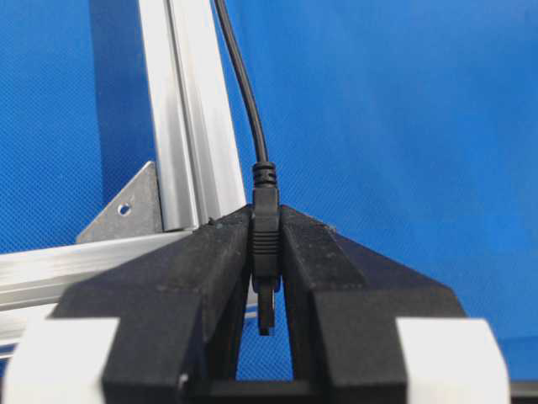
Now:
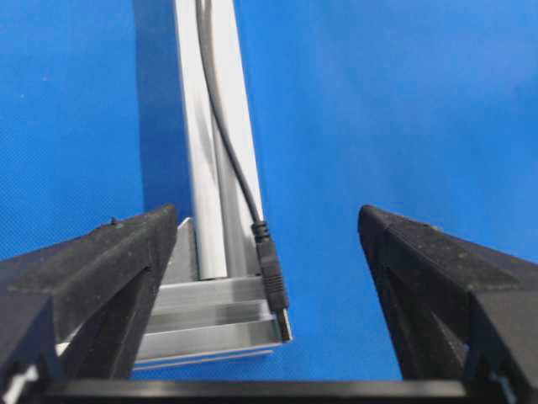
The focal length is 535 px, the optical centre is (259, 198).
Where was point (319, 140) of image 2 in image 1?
[301, 80]
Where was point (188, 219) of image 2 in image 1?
[149, 163]
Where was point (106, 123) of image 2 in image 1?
[55, 66]
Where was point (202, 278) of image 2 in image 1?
[167, 229]
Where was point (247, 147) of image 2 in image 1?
[217, 82]
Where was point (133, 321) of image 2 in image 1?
on the gripper
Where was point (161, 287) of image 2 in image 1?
[119, 241]
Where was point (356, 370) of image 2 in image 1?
hidden
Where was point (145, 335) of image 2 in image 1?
hidden
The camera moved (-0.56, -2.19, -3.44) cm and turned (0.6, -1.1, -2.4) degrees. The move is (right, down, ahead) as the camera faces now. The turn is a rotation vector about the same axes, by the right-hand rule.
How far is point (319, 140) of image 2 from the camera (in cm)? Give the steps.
Match in image 1: (301, 80)
Lens distortion: small
Without the rotation = (301, 80) rotated by (-0.6, 1.1, 2.4) degrees = (316, 88)
Parallax in y = 88 - 140 = -52 px
Pixels from centre = 88 - 198 = -110 px
Depth = (focal length · move down - pixels from centre · move ahead) / parallax = (535 · (-2.19) - (-110) · (-3.44)) / (-52) = (-1171.65 - 378.4) / (-52) = -1550.05 / (-52) = 29.8 cm
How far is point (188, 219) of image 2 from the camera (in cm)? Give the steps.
Match in image 1: (149, 163)
Lens distortion: small
Without the rotation = (149, 163) rotated by (-0.6, 1.1, 2.4) degrees = (161, 164)
Parallax in y = 164 - 219 = -55 px
Pixels from centre = 164 - 198 = -34 px
Depth = (focal length · move down - pixels from centre · move ahead) / parallax = (535 · (-2.19) - (-34) · (-3.44)) / (-55) = (-1171.65 - 116.96) / (-55) = -1288.61 / (-55) = 23.4 cm
